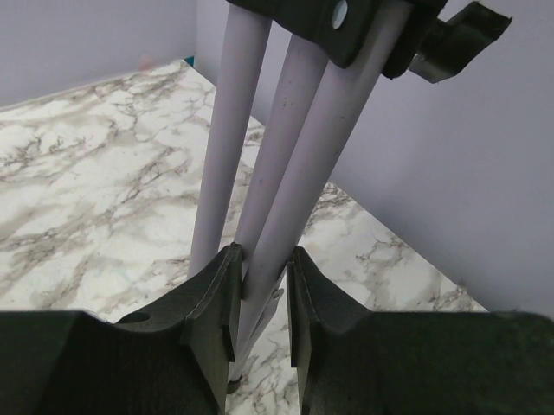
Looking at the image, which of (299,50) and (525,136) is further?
(525,136)

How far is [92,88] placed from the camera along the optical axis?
564 mm

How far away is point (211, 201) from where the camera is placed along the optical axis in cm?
14.8

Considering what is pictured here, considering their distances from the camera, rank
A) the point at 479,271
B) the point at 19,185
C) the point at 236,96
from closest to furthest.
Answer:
the point at 236,96
the point at 19,185
the point at 479,271

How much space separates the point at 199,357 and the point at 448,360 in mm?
54

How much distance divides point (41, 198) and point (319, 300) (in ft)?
1.508

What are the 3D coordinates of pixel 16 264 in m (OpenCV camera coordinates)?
(-0.289, 0.059, 0.368)

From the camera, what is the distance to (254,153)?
571mm

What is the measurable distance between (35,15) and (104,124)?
6.24 inches

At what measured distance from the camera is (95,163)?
18.69 inches

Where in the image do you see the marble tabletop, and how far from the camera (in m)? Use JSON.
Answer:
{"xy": [96, 191], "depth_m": 0.449}

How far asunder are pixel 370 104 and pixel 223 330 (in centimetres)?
47.0

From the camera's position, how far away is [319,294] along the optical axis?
0.297 ft

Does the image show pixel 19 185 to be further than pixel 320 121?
Yes

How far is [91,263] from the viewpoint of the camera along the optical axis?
15.39 inches

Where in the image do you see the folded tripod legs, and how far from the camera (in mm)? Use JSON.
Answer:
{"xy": [299, 164], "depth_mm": 111}

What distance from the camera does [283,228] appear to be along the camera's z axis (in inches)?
4.86

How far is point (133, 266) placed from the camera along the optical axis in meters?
0.402

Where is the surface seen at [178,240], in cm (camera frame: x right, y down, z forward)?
(-13.1, 3.8, 43.8)
